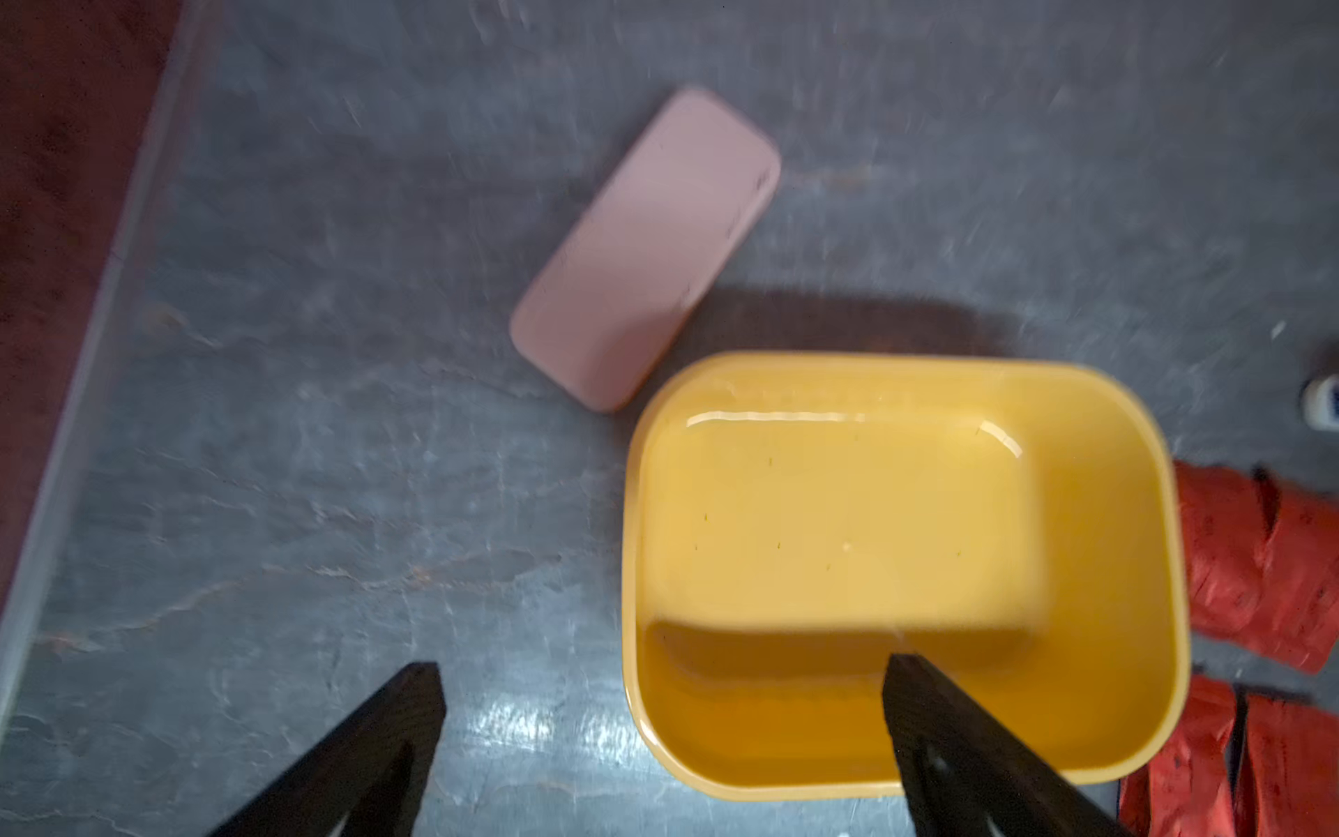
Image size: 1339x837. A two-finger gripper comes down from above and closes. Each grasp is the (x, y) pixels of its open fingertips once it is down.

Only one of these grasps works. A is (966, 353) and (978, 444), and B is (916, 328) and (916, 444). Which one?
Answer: B

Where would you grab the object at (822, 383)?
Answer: [[870, 350], [873, 418]]

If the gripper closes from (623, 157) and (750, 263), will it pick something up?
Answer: Yes

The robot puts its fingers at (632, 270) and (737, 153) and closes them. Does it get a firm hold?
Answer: No

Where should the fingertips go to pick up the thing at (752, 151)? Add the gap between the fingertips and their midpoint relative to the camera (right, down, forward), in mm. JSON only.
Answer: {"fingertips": [[580, 211], [718, 314]], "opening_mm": 90, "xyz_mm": [-9, -76, 252]}

